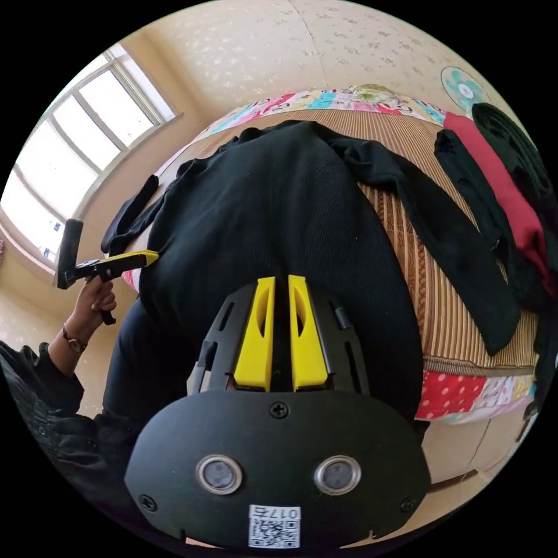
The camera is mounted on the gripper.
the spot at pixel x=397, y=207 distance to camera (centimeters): 15.7
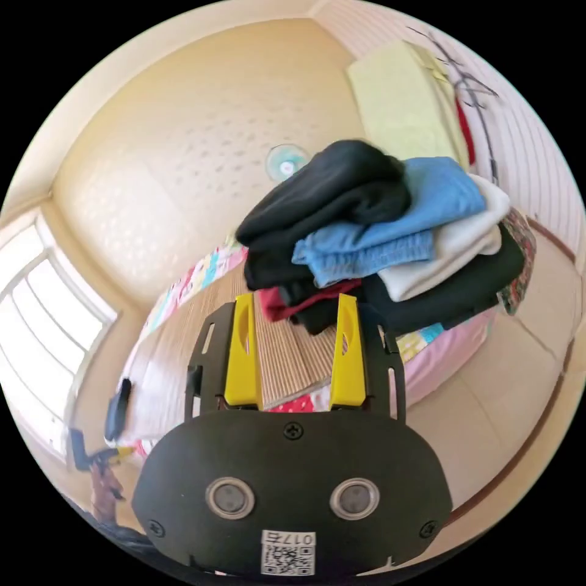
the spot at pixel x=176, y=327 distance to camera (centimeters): 81.7
